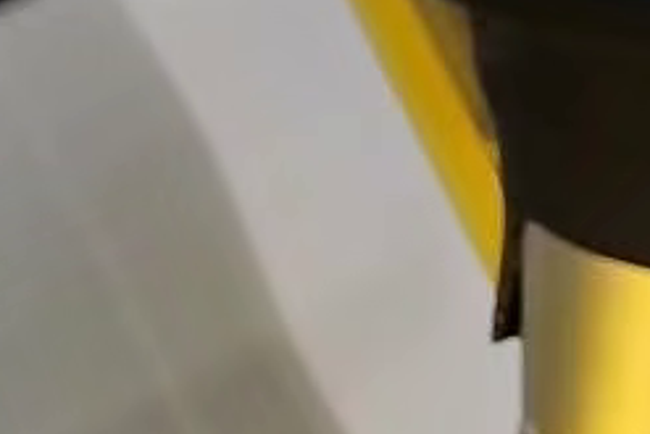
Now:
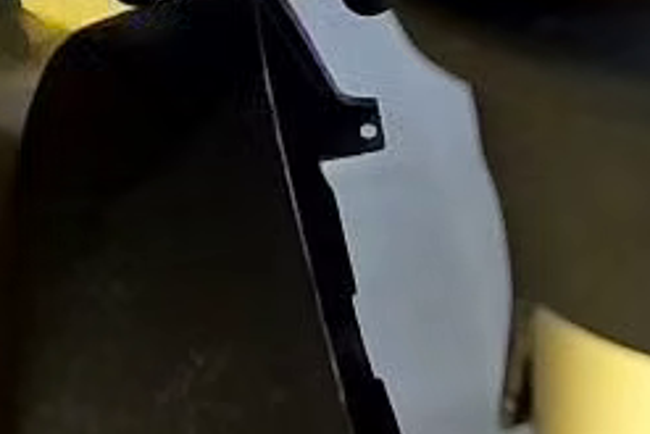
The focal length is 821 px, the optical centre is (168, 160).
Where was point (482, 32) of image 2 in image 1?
on the gripper
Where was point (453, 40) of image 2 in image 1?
on the gripper
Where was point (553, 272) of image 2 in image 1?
on the gripper
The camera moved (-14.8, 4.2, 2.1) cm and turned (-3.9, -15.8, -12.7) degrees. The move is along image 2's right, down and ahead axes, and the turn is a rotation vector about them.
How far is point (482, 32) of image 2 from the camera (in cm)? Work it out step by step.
Match in image 1: it moves with the camera, so can't triangulate
Estimated depth ≈ 6.2 cm
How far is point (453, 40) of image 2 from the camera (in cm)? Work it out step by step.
Match in image 1: it moves with the camera, so can't triangulate
Estimated depth ≈ 6.5 cm
